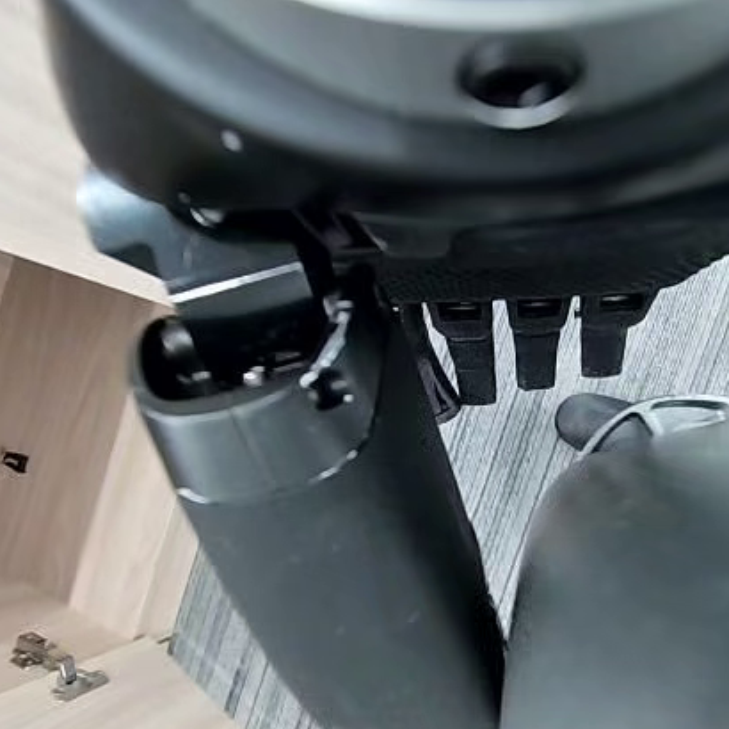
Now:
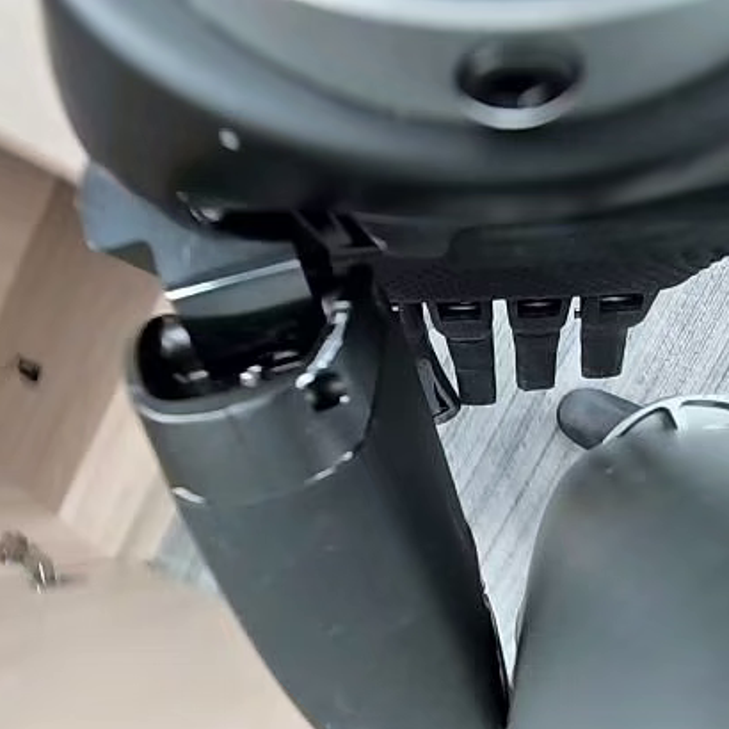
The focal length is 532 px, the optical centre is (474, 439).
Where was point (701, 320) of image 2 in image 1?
[685, 310]
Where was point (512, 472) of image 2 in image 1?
[521, 487]
